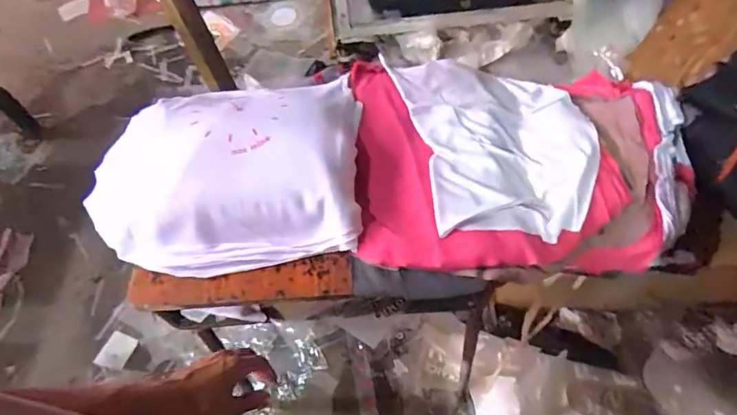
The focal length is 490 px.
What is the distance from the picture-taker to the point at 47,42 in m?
2.21

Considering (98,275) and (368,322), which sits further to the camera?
(98,275)

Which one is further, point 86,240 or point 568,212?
point 86,240

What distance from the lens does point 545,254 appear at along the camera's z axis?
2.518 ft

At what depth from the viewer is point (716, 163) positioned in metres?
0.83

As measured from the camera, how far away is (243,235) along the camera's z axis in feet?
2.59

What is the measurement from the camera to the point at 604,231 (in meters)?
0.80

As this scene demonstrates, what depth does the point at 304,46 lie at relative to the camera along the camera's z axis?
222.8 centimetres

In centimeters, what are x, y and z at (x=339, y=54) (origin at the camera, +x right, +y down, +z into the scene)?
(-12.6, -65.5, 211.0)

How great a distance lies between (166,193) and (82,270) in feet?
4.05

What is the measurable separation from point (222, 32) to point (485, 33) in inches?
47.55

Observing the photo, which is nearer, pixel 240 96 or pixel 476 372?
pixel 240 96

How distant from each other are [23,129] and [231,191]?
1687mm

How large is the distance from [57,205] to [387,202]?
158.6 centimetres

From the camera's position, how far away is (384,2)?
208.9 cm

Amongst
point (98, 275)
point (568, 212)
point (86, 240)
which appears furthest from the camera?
point (86, 240)

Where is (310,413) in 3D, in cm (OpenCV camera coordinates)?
(-16.6, 58.7, 140.4)

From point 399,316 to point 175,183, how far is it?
0.86m

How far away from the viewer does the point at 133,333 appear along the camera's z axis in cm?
153.6

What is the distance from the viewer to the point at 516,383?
49.29 inches

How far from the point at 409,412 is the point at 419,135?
0.85 metres

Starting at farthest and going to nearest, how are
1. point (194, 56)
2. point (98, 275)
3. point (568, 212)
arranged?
point (194, 56)
point (98, 275)
point (568, 212)

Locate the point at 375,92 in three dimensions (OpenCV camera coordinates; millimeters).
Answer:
(12, -216, 927)
